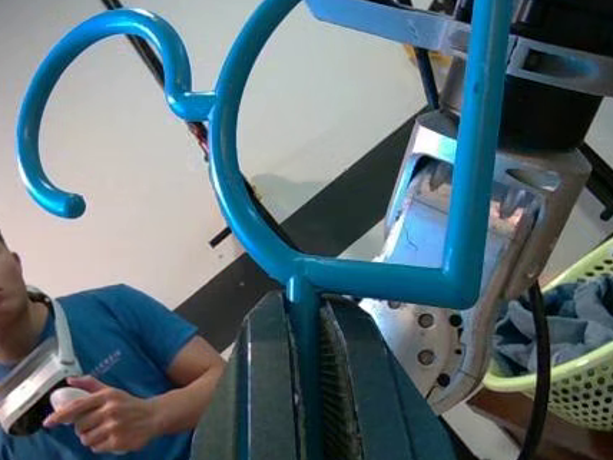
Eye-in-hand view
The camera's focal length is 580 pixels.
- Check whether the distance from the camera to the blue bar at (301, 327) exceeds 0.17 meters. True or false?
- false
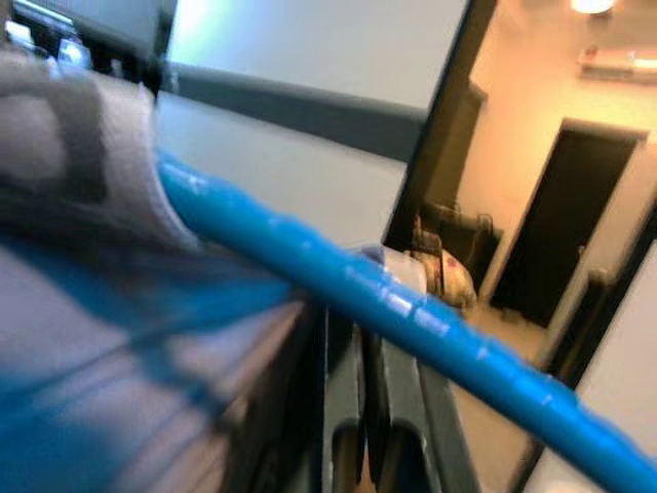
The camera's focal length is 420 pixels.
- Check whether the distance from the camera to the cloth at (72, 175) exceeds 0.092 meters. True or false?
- false
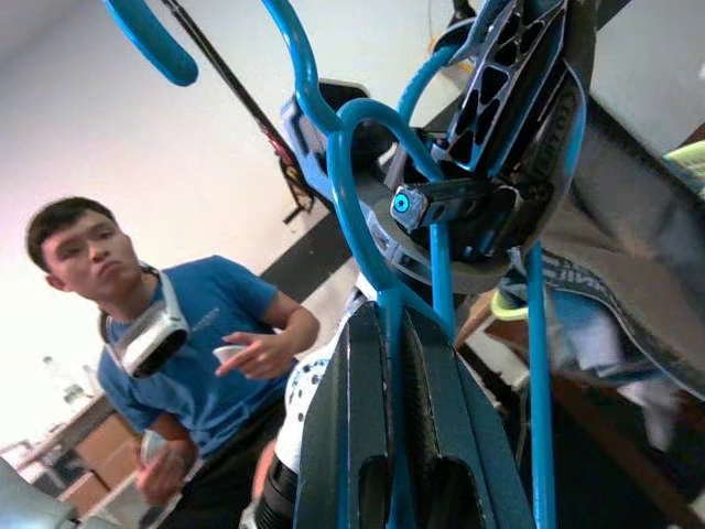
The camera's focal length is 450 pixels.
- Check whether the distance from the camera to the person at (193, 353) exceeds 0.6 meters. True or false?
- true
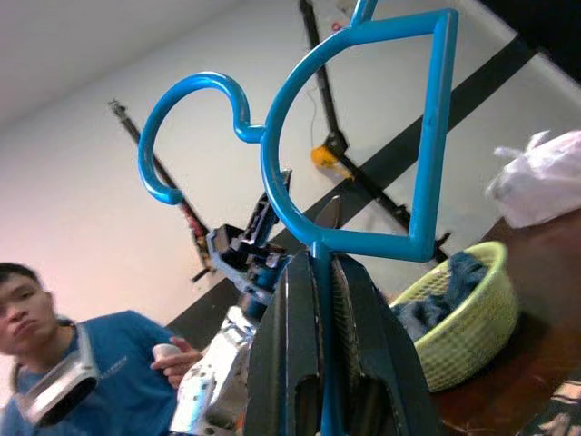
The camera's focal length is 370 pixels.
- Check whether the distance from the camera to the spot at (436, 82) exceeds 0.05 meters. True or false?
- true
